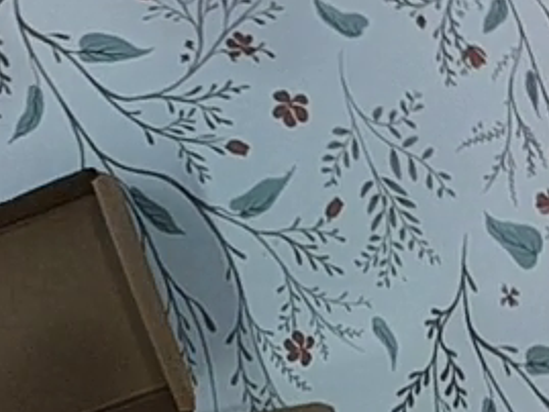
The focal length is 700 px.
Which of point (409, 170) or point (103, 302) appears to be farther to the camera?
point (409, 170)

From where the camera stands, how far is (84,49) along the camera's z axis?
0.296 m

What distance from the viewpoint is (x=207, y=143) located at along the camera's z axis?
0.299 m

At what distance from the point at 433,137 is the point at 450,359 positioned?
10.2cm

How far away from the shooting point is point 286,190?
0.302m

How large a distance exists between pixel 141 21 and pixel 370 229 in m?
0.137

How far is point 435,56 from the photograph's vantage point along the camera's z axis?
12.52 inches

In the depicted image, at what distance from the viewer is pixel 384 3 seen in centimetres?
31.7

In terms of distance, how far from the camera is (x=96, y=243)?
0.286m

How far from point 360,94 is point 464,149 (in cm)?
5.5

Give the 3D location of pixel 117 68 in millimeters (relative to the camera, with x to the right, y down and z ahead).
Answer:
(-68, -61, 298)

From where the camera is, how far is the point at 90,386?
279mm

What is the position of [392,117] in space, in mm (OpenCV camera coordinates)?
(53, -41, 312)

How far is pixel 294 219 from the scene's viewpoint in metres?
0.301

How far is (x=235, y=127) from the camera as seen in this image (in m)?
0.302

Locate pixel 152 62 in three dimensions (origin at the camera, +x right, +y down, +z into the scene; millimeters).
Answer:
(-53, -64, 300)

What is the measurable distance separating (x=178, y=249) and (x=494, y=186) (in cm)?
14.8

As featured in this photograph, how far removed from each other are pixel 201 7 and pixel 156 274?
121 millimetres

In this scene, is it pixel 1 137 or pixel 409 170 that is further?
pixel 409 170

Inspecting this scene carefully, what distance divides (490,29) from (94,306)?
22.5 cm
